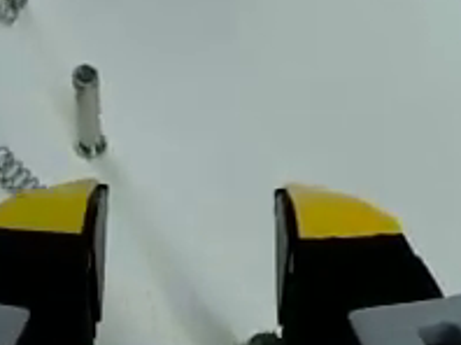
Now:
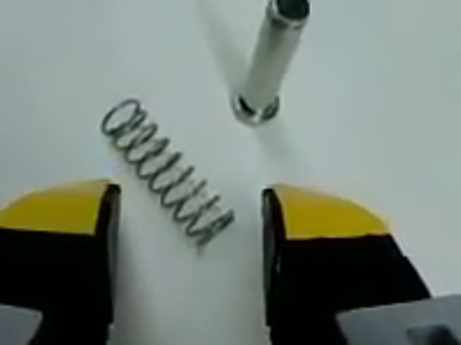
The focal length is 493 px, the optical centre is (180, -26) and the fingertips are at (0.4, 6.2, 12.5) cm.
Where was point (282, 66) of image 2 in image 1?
[95, 117]
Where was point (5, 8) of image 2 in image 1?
out of view
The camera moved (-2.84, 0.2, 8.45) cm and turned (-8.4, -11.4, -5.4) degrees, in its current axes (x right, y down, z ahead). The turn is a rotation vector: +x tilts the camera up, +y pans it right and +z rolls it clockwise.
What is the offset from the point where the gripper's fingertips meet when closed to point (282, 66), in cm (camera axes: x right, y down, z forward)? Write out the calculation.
Same point in image 1: (95, 117)
Lens distortion: too large to triangulate
Depth ≈ 14.3 cm
Right of the camera = (x - centre x) · depth / focal length = (282 - 180) · 14.3 / 493 = 3.0 cm
Down from the camera = (y - centre y) · depth / focal length = (66 - (-26)) · 14.3 / 493 = 2.7 cm
Offset = (right, down, depth) - fingertips = (3.0, 2.7, 14.3) - (0.4, 6.2, 12.5) = (2.6, -3.5, 1.8) cm
Between the fingers? no
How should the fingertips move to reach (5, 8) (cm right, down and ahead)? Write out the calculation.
Same point in image 1: out of view, so can't triangulate
Depth ≈ 19.5 cm
Right of the camera ≈ -7.2 cm
Down from the camera ≈ 1.4 cm
Offset = (right, down, depth) - fingertips = (-7.2, 1.4, 19.5) - (0.4, 6.2, 12.5) = (-7.6, -4.8, 7.0) cm
Between the fingers? no
